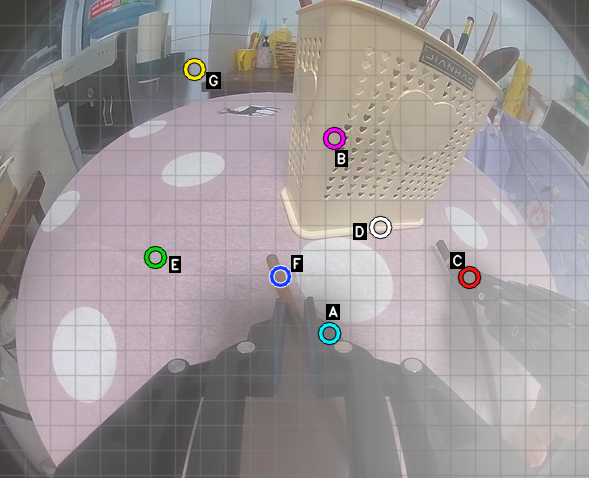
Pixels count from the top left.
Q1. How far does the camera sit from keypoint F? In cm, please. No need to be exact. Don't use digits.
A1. Fourteen centimetres

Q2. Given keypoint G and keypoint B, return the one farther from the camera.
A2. Keypoint G

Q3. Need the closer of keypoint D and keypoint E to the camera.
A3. Keypoint E

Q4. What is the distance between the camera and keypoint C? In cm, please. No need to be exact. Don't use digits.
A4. Thirteen centimetres

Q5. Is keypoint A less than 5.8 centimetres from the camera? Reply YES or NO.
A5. NO

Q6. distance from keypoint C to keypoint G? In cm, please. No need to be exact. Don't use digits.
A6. Ninety-two centimetres

